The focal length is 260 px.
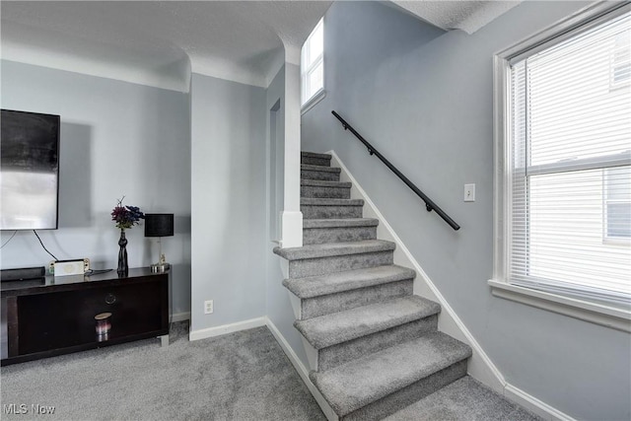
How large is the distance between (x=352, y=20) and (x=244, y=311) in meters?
3.50

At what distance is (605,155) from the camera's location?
122 cm

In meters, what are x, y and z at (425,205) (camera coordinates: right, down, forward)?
(0.87, -0.04, 2.06)

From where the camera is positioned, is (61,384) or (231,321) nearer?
(61,384)

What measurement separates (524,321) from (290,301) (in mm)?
1436

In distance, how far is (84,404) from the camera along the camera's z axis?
1.51 metres

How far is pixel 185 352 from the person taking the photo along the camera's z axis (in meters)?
2.06

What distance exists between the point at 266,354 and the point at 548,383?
69.1 inches

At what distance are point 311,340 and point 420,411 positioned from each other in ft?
2.34

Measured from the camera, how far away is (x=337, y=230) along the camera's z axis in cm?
234

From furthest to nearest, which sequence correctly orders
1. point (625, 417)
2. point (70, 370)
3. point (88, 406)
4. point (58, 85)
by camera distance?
point (58, 85) > point (70, 370) > point (88, 406) > point (625, 417)

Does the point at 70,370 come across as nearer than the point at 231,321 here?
Yes

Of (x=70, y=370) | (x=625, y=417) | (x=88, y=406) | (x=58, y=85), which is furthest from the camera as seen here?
(x=58, y=85)

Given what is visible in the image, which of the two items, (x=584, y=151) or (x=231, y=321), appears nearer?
(x=584, y=151)

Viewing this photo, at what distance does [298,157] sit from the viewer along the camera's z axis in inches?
80.8

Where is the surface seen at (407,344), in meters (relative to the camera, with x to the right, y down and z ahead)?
(0.62, 0.90, 1.74)

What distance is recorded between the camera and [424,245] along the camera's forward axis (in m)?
2.06

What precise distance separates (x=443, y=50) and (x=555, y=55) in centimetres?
74

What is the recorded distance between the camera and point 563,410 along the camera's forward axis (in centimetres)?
132

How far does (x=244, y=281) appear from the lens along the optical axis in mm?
2525

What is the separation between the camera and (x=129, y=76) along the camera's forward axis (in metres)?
2.51

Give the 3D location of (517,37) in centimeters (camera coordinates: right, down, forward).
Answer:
(115, -98, 149)

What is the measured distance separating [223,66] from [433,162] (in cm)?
201
